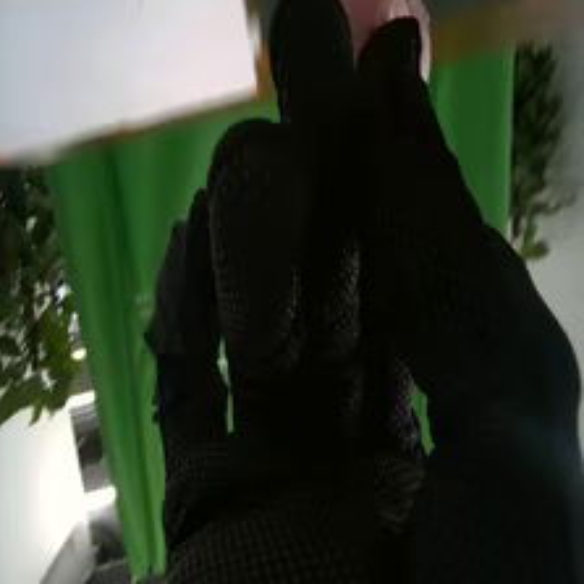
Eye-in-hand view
The surface at column 134, row 433 to the surface at column 161, row 205, how far? In feet, please.
Answer: 1.8 feet or so.
What distance separates the surface at column 87, row 77 from the camera? In feet, please.
Answer: Somewhere near 0.7 feet.
Which is farther from the spot the photo was taken from, the surface at column 134, row 433 or the surface at column 79, row 53?
Answer: Looks like the surface at column 134, row 433.
What is the Euclidean distance between the surface at column 134, row 61 and the surface at column 64, row 496? In feet, please.
Answer: 10.9 feet or so.
please estimate depth for the surface at column 161, row 205
In feet, please.
Answer: It's about 4.0 feet away.
Note to self: check how much farther the surface at column 127, row 491 is from the camera than the surface at column 134, row 61. In feet, please.
Answer: Roughly 3.5 feet farther from the camera.
